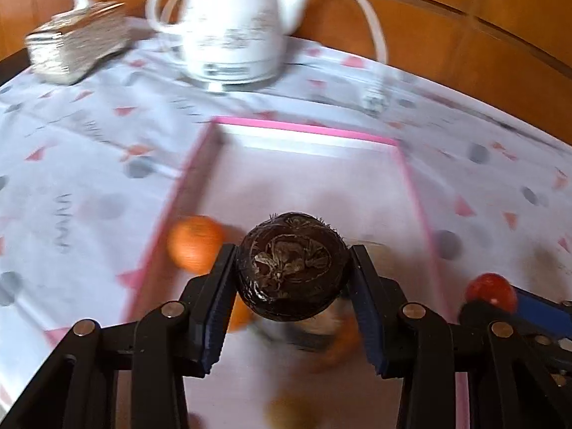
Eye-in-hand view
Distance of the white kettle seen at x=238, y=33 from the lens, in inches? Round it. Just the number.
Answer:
14
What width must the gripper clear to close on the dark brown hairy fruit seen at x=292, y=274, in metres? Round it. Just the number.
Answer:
0.04
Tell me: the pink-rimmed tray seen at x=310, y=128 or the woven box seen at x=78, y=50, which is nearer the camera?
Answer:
pink-rimmed tray
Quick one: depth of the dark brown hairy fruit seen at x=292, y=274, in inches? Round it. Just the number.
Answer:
4
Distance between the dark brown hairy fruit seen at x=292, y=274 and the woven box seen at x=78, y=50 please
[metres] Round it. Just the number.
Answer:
0.49
